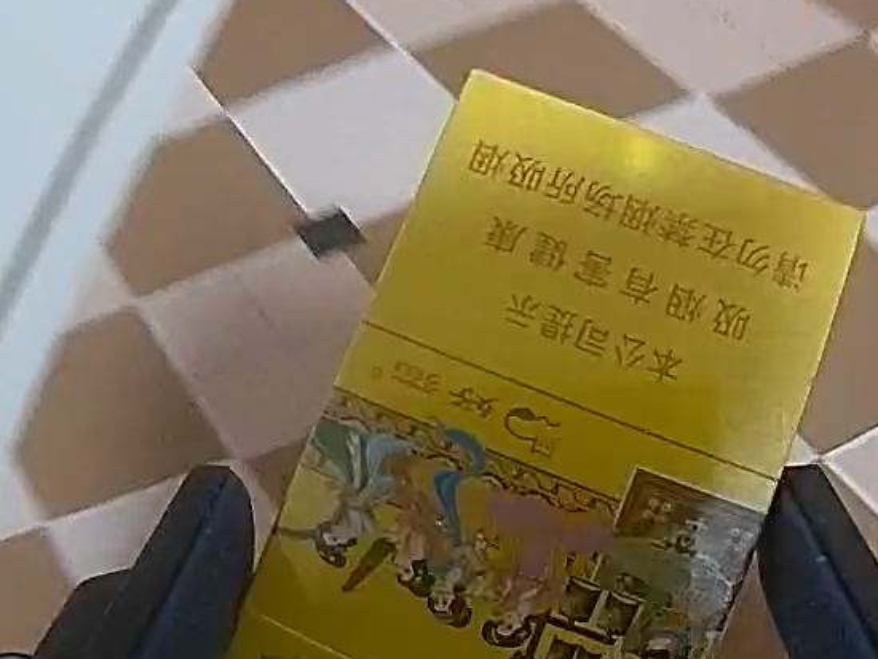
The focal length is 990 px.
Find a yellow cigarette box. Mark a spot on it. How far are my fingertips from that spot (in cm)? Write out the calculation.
Where the fingertips would meet: at (509, 503), depth ~ 12.9 cm
Yellow cigarette box: at (529, 489), depth ~ 10.4 cm
Ahead = object depth - fingertip depth = 10.4 - 12.9 = -2.5 cm
Right of the fingertips ~ 0.2 cm
Down from the fingertips ~ -0.9 cm
Distance = sqrt(ahead**2 + right**2 + down**2) = sqrt((-2.5)**2 + 0.2**2 + (-0.9)**2) = 2.7 cm
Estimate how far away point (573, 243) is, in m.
0.112
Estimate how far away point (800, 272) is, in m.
0.107
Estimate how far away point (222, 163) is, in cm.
25.4
